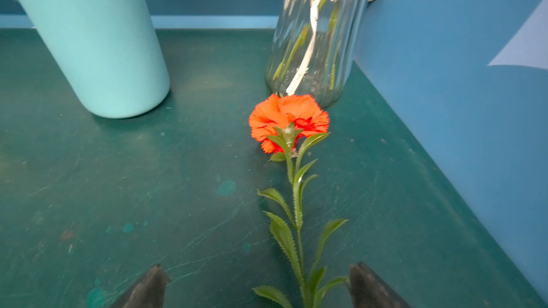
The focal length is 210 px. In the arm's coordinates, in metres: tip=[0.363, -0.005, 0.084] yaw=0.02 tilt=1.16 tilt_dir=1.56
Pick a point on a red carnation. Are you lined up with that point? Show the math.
Red carnation: at (288, 120)
Going straight down, the gripper lands at: (247, 304)
Gap right in the image ≈ 0.032 m
Gap up in the image ≈ 0.129 m
Image right, in the arm's axes = (cos(yaw), sin(yaw)) = (cos(0.02), sin(0.02)) = (1.000, 0.020)
Image up, in the arm's axes = (-sin(yaw), cos(yaw)) = (-0.020, 1.000)
Move = gap right * image right + gap up * image up = 0.032 * (1.000, 0.020) + 0.129 * (-0.020, 1.000) = (0.029, 0.130) m
New position = tip + move = (0.363, -0.005) + (0.029, 0.130) = (0.392, 0.125) m
Length of the move = sqrt(0.029^2 + 0.130^2) = 0.133 m
Lined up (within 0.02 m)? 0.133 >= 0.02, so no
